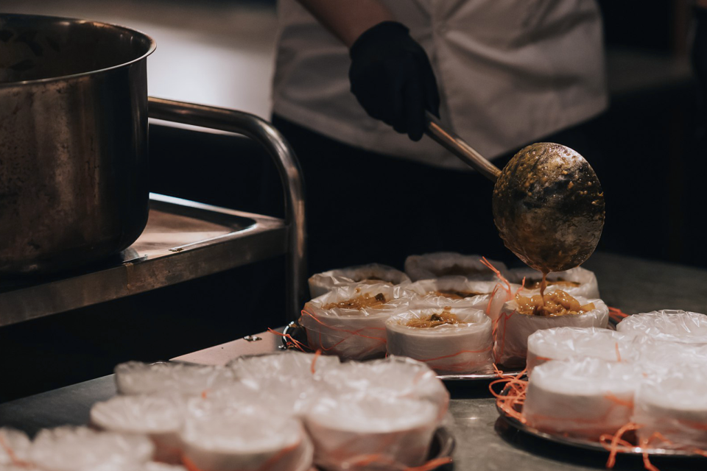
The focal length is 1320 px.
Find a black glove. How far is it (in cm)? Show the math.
Location: (394, 79)
Opposite edges: (372, 27), (420, 137)
Size in pixels = √((420 − 372)² + (137 − 27)²) = 120 px
Actual size ≈ 15.5 cm
Distance from the camera = focal length × actual size ÷ size in pixels = 1320 × 15.5 ÷ 120 = 170.5 cm
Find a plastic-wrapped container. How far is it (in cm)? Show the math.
Location: (385, 380)
Opposite edges: (316, 374), (445, 388)
Size in pixels = √((445 − 316)² + (388 − 374)²) = 130 px
Actual size ≈ 11.9 cm
Distance from the camera = focal length × actual size ÷ size in pixels = 1320 × 11.9 ÷ 130 = 120.8 cm
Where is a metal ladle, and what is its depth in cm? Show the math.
Location: (539, 201)
Opposite edges: (427, 112), (595, 248)
Size in pixels = √((595 − 427)² + (248 − 112)²) = 216 px
Actual size ≈ 22.9 cm
Distance from the camera = focal length × actual size ÷ size in pixels = 1320 × 22.9 ÷ 216 = 139.9 cm
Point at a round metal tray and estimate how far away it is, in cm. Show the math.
Location: (302, 340)
Opposite edges: (282, 333), (516, 375)
Size in pixels = √((516 − 282)² + (375 − 333)²) = 238 px
Actual size ≈ 26.4 cm
Distance from the camera = focal length × actual size ÷ size in pixels = 1320 × 26.4 ÷ 238 = 146.4 cm
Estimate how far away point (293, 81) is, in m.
2.010
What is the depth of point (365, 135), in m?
1.945
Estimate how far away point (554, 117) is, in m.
1.971
